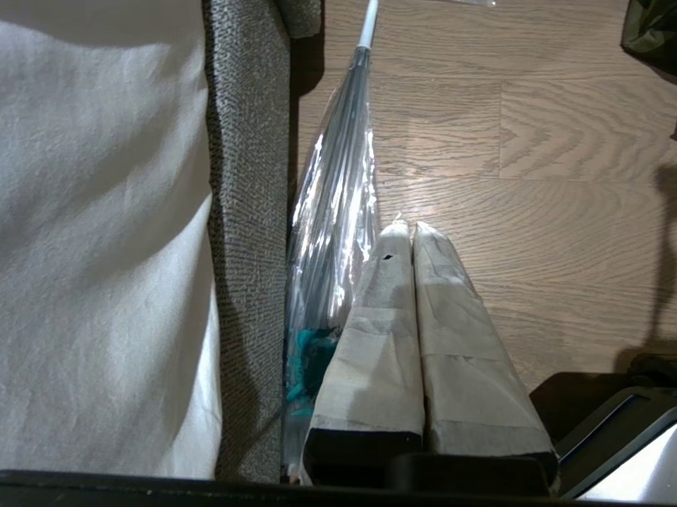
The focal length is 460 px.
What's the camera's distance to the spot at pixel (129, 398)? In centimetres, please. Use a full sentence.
The camera sees the spot at pixel (129, 398) at a depth of 18.3 centimetres.
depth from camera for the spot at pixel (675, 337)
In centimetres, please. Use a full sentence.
The spot at pixel (675, 337) is at a depth of 55.7 centimetres.
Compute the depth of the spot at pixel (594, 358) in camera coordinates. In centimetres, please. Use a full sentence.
From the viewpoint of this photo, the spot at pixel (594, 358) is 56.6 centimetres away.
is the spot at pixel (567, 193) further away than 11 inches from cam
Yep
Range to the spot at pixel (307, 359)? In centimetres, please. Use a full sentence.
The distance from the camera to the spot at pixel (307, 359) is 51.3 centimetres.
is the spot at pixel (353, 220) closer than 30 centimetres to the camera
Nope
